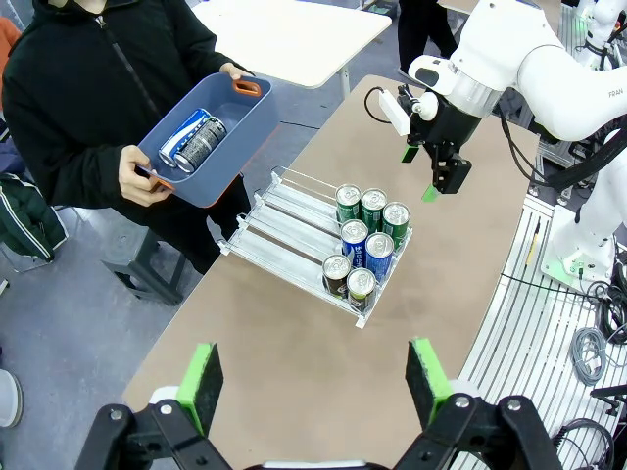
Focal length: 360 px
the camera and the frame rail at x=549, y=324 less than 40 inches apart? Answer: yes
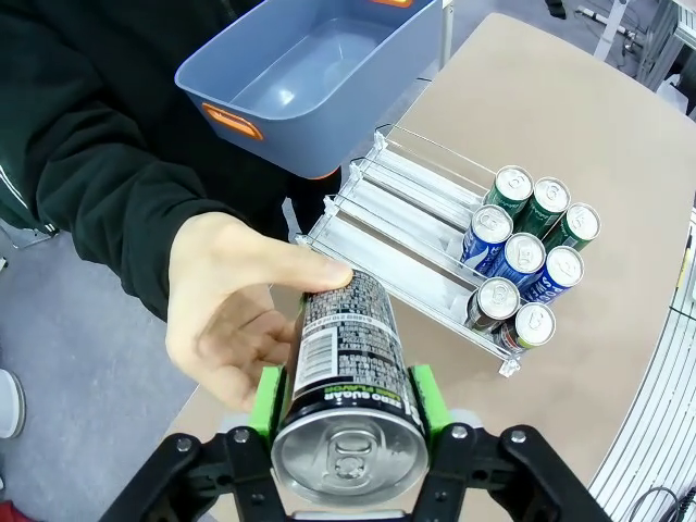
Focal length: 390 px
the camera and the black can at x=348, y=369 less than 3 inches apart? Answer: no
